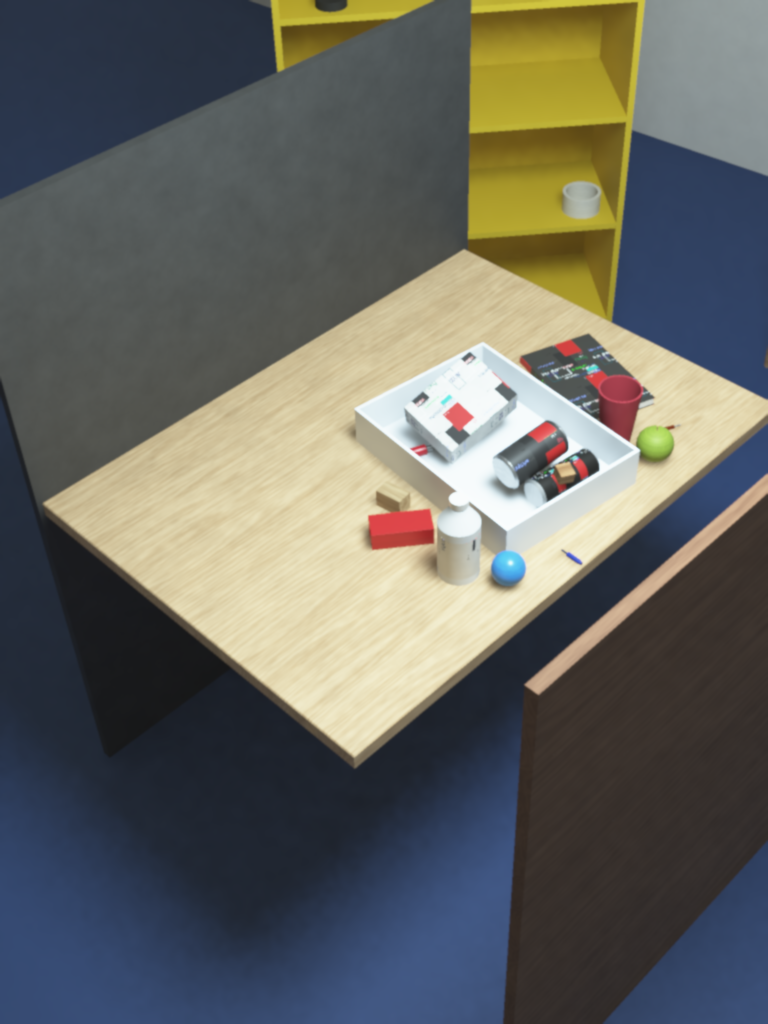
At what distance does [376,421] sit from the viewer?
2.421 metres

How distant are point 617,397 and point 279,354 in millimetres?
659

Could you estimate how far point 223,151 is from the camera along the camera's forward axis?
7.359 ft

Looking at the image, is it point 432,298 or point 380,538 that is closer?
point 380,538

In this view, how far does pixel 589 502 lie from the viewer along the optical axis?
7.404ft

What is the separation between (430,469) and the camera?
225.1 centimetres

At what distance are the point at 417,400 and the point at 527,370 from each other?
0.993ft

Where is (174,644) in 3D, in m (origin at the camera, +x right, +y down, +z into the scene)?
(-0.435, 0.275, 2.799)

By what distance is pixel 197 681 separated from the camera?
2.923m

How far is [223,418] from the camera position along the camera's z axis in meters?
2.483

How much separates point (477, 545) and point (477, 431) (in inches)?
11.46

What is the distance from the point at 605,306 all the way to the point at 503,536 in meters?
1.424

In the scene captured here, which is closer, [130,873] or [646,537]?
[130,873]

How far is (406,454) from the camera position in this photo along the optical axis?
2295mm

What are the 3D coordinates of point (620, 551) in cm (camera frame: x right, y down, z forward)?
(56.5, 9.4, 321.8)

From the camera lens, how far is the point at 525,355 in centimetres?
256.7

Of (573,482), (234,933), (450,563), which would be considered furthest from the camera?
(234,933)

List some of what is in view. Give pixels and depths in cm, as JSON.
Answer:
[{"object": "can", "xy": [549, 485], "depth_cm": 224.9}, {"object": "box", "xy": [460, 407], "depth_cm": 234.3}]
